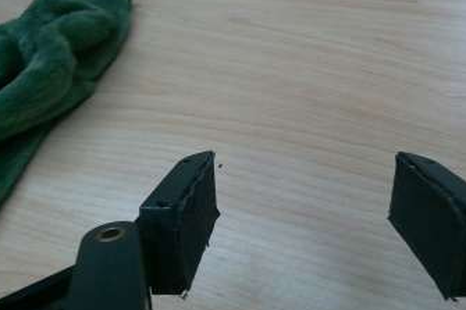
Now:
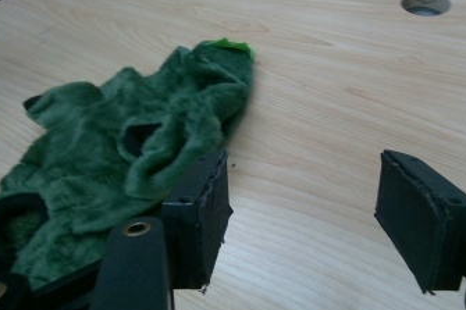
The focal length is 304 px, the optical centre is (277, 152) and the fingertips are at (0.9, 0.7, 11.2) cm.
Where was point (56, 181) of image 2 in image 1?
out of view
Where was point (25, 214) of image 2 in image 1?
out of view
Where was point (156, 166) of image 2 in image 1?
out of view
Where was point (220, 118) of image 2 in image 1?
[70, 39]
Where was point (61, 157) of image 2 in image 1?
out of view
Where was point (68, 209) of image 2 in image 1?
out of view
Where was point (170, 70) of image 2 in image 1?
[30, 14]
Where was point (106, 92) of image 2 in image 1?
out of view
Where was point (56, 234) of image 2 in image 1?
out of view
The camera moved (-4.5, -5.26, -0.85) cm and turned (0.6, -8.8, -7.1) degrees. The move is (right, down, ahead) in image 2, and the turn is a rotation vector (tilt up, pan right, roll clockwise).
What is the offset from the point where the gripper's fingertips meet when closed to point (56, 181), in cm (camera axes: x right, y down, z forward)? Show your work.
In image 1: out of view, so can't triangulate
Depth ≈ 19.4 cm
Right of the camera ≈ -14.3 cm
Down from the camera ≈ 1.9 cm
From the fingertips = (right, down, depth) − fingertips = (-14.3, 1.9, 19.4) − (0.9, 0.7, 11.2) = (-15.2, 1.2, 8.2) cm
Would the fingertips close on that exact spot? no
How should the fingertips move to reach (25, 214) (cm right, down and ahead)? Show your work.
In image 1: out of view, so can't triangulate
Depth ≈ 19.3 cm
Right of the camera ≈ -16.2 cm
Down from the camera ≈ 4.0 cm
From the fingertips = (right, down, depth) − fingertips = (-16.2, 4.0, 19.3) − (0.9, 0.7, 11.2) = (-17.1, 3.3, 8.1) cm
Would the fingertips close on that exact spot? no
